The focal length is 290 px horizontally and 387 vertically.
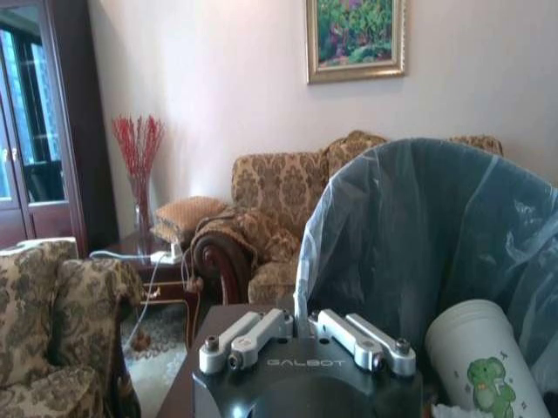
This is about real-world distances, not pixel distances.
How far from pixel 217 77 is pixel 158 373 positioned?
5.759 feet

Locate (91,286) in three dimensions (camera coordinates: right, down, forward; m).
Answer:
(-0.773, 0.229, 1.137)

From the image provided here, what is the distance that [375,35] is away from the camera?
2.294 meters

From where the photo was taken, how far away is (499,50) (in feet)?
7.434

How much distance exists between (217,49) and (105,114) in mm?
1089

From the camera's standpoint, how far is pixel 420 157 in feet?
0.733

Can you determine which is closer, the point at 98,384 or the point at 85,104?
the point at 98,384

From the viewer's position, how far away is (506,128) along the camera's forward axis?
7.634ft

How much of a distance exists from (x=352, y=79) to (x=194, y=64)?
52.49 inches

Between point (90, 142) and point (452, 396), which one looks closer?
point (452, 396)

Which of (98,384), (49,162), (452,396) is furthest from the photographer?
(49,162)

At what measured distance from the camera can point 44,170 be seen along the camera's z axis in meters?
2.183

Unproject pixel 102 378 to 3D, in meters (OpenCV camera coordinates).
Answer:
(-0.682, 0.475, 1.065)

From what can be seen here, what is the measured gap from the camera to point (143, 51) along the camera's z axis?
2.408m

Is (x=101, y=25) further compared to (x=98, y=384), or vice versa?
(x=101, y=25)

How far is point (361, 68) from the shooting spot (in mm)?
2326

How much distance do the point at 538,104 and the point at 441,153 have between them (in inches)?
114.96

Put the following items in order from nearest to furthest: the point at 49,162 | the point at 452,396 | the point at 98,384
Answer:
the point at 452,396 < the point at 98,384 < the point at 49,162

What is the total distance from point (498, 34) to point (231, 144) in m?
2.270

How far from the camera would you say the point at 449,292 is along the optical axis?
248 mm

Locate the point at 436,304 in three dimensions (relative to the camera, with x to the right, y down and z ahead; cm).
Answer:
(13.7, 6.2, 25.1)

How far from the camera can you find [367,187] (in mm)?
213

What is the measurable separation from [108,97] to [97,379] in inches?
81.44
